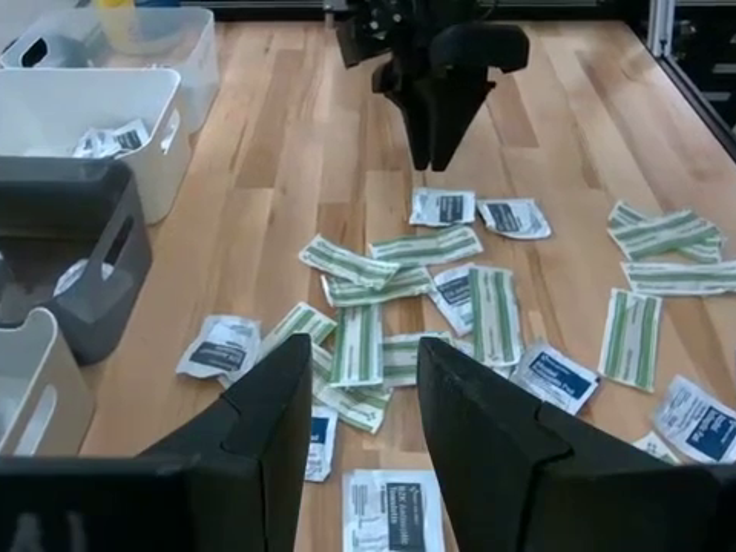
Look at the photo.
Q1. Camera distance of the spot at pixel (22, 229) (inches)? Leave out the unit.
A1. 16.1

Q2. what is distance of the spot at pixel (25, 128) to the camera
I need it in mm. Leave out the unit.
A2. 476

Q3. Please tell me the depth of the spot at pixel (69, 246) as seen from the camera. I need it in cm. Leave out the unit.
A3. 40.7

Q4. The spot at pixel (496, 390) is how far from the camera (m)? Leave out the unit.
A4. 0.081

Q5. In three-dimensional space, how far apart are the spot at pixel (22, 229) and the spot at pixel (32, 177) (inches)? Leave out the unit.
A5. 2.6

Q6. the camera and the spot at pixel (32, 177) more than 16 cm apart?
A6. Yes

